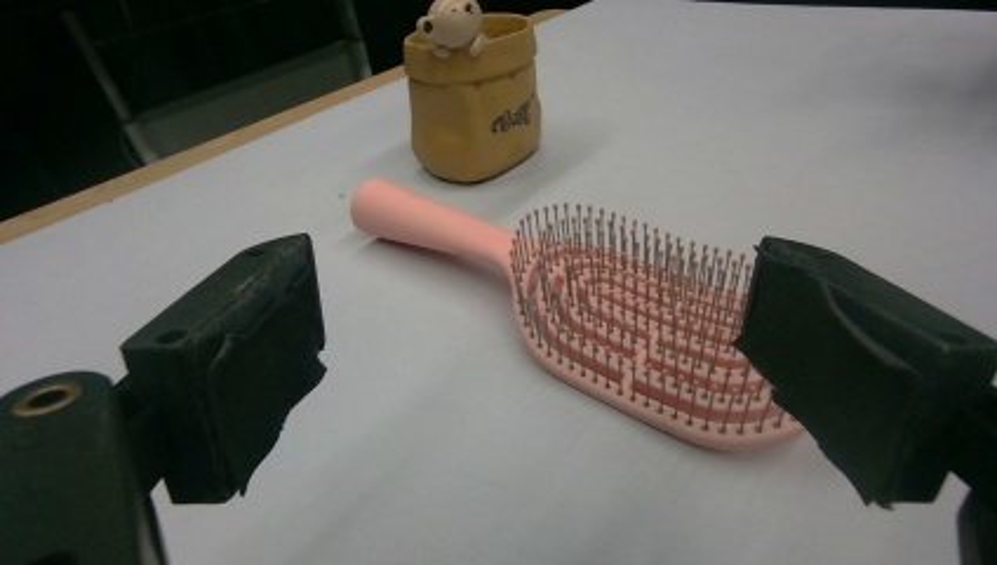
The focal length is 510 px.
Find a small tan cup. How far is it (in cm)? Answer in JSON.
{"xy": [471, 92], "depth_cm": 27.8}
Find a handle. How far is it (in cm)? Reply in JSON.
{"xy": [396, 215], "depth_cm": 25.6}
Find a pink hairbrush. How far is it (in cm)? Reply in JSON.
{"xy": [629, 295], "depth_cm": 20.2}
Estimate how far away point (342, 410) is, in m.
0.189
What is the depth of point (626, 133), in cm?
34.9
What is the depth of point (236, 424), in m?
0.071
